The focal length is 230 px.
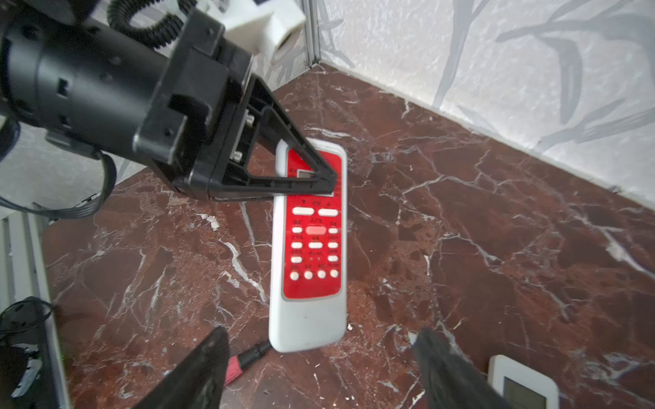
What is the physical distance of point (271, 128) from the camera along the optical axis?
15.3 cm

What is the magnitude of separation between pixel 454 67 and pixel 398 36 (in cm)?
13.7

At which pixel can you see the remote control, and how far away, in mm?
[307,247], 153 mm

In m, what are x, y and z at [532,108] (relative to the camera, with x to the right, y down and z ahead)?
(0.372, -0.159, 0.402)

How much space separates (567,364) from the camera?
0.25 metres

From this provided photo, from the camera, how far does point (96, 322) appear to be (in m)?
0.32

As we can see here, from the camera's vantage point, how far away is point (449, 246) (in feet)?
1.08

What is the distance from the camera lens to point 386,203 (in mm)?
377

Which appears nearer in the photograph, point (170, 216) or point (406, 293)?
point (406, 293)

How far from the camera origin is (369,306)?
0.29 metres

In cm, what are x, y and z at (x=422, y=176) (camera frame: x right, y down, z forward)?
(17.9, -4.8, 40.0)

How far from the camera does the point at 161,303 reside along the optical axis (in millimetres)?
322

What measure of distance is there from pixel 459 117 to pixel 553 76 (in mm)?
151

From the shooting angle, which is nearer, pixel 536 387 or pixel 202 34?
pixel 202 34

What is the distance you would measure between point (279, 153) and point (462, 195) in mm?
337

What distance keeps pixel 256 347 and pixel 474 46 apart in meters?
0.57

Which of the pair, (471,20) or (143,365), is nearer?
(143,365)

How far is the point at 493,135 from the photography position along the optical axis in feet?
1.47
